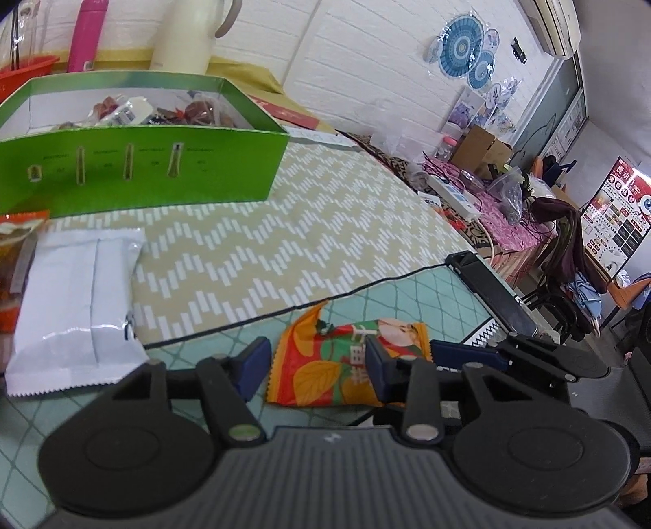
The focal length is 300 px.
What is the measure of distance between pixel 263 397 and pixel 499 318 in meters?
0.26

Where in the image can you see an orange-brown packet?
[16, 252]

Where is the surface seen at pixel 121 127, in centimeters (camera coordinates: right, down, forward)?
(-13.5, -9.0, 14.0)

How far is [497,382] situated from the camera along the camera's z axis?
8.2 cm

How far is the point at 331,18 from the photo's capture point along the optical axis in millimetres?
611

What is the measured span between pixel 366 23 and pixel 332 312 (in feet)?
2.93

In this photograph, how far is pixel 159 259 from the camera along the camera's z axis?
0.17 meters

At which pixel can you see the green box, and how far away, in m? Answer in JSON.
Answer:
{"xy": [143, 163], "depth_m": 0.169}

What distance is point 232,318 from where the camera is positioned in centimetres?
16.7

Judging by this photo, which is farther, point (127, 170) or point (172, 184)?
point (172, 184)

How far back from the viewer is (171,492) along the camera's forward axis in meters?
0.04

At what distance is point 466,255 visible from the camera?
0.36 m

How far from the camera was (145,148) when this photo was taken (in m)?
0.16

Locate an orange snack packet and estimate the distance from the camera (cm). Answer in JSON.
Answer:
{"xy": [338, 366], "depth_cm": 15.3}

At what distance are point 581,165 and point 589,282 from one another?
6.648ft

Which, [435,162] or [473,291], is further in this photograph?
[435,162]

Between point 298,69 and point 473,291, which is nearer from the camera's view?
point 473,291

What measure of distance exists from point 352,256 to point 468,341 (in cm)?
12.8

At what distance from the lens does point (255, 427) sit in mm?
62

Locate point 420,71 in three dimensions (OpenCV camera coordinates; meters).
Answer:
(0.315, -0.739, 0.920)

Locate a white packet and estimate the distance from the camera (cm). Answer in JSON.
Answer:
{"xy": [77, 301], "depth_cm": 9.9}
